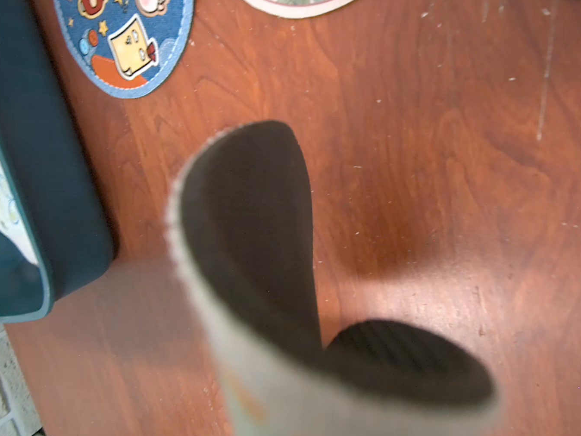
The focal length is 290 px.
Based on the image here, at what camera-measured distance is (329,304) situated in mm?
222

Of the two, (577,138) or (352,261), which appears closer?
(577,138)

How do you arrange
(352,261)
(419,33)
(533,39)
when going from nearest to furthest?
1. (533,39)
2. (419,33)
3. (352,261)

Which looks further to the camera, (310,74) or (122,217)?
(122,217)

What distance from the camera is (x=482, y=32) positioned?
0.13 meters

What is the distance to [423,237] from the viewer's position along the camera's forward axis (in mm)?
172

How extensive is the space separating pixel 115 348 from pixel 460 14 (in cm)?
48.1

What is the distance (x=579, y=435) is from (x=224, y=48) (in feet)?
1.05

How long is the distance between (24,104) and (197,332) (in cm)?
25.2

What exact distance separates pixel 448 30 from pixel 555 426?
222mm

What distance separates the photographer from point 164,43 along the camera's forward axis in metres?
0.23

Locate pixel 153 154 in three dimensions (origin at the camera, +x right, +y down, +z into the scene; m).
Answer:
(-0.121, -0.055, 0.276)

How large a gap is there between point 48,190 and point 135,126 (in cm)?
9.7

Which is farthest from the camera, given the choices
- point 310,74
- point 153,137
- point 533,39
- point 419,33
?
point 153,137

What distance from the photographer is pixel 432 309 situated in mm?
181

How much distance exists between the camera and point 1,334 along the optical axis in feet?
2.19

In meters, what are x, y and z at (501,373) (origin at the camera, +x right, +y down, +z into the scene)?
(0.131, 0.089, 0.170)

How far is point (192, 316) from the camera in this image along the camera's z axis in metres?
0.31

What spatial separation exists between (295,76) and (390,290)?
14.7cm

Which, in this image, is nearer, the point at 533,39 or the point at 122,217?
the point at 533,39

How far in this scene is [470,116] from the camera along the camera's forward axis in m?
0.14

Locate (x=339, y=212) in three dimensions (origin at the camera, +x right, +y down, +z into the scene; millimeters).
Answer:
(35, -4, 197)

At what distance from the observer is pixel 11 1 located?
292 millimetres
